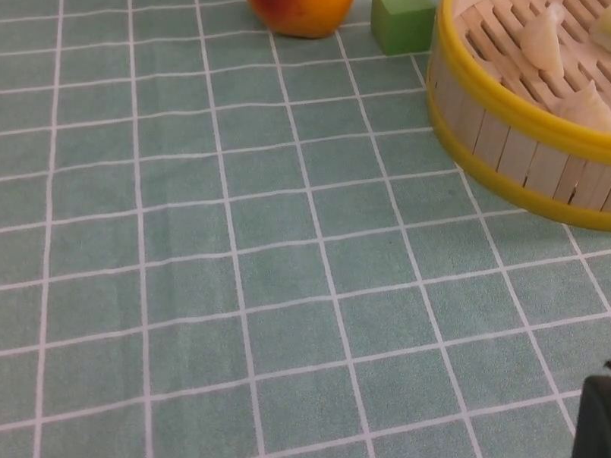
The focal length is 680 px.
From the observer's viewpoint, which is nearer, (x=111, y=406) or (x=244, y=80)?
(x=111, y=406)

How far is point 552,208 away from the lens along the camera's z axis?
1.272 ft

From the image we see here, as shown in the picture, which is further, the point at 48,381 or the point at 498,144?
the point at 498,144

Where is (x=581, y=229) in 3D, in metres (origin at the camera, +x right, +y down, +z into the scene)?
(0.162, 0.000, 0.390)

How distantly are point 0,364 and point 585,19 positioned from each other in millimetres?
427

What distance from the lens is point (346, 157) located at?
0.43 m

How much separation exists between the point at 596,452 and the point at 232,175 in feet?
1.12

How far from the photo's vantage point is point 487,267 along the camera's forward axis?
0.37 meters

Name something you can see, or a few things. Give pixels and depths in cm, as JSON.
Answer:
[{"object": "green cube", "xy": [403, 17], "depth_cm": 47.6}]

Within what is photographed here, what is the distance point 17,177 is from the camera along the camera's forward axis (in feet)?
1.40

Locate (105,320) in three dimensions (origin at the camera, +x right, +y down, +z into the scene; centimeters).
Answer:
(-10.0, 4.7, 35.9)

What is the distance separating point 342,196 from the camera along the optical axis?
1.347ft

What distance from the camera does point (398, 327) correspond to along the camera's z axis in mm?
351

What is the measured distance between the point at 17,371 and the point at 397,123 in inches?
10.39

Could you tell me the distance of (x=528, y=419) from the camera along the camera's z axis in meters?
0.32

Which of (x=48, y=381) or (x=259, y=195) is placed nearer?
(x=48, y=381)

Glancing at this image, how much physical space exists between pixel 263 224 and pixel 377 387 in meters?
0.12

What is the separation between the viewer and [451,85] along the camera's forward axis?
405mm
